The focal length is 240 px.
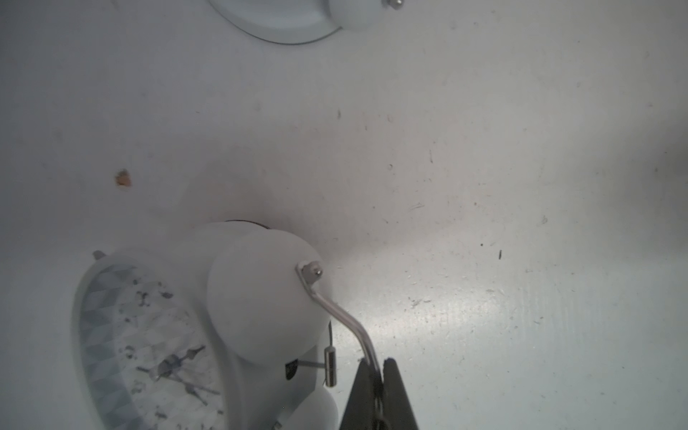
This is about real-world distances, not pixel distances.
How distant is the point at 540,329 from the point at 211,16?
314 millimetres

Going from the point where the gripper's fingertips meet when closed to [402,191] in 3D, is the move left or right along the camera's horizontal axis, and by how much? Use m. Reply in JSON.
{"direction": "right", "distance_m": 0.034}

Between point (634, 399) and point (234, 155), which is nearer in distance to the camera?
point (234, 155)

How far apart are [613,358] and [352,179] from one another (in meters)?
0.251

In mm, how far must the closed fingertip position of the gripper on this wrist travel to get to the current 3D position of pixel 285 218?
103

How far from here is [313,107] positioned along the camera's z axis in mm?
163

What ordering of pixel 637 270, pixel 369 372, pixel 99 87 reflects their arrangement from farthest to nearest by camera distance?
pixel 637 270
pixel 99 87
pixel 369 372

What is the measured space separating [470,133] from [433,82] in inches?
1.66

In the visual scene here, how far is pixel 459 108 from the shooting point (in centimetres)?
16.9

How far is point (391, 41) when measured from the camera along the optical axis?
0.162 m

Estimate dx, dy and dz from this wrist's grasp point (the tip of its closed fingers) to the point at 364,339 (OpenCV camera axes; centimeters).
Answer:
(0.4, -0.6, 0.3)

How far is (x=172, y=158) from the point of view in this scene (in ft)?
0.526

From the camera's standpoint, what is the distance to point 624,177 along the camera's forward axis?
0.182 m

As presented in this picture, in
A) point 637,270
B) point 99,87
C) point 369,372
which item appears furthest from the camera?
point 637,270

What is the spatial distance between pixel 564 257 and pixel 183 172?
0.282m

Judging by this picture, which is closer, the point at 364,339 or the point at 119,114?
the point at 364,339

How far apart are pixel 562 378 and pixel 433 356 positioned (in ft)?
0.360

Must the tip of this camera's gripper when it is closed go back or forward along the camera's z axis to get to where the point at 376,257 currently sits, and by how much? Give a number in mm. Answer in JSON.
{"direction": "forward", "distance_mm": 80}

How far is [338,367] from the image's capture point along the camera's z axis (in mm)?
181

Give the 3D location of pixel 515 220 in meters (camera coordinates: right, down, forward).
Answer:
(0.119, -0.002, 0.179)

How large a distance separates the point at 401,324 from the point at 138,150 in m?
0.214

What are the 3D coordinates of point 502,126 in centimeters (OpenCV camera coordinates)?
(10.5, -6.5, 17.2)

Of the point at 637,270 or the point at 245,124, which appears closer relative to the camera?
the point at 245,124

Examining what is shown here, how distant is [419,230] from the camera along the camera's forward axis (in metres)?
0.175

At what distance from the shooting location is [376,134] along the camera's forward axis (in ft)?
0.548

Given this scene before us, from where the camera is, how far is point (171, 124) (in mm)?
158

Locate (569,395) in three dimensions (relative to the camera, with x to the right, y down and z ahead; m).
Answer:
(0.175, 0.132, 0.197)
